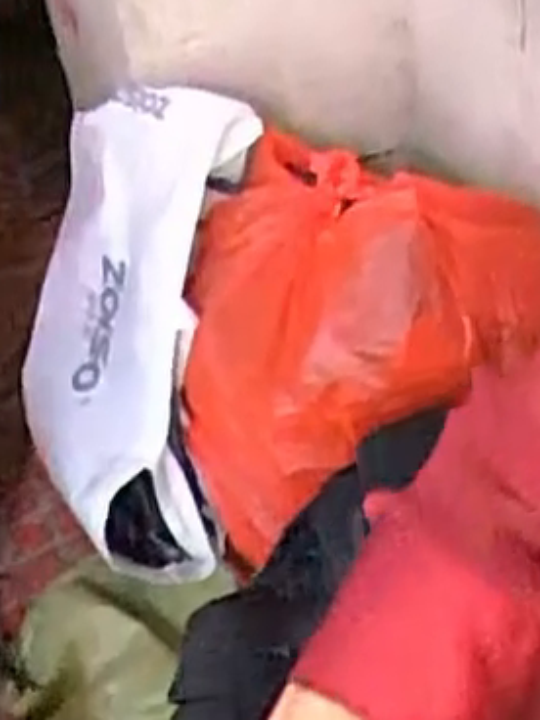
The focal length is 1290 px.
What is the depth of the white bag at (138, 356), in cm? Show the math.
Opposite edges: (156, 88), (113, 570)
True span ~ 36.3 cm
Apparent span = sqrt((156 - 113)**2 + (570 - 88)**2) = 484 px
Distance from the camera = focal length * true span / apparent span = 1290 * 36.3 / 484 = 96.7 cm
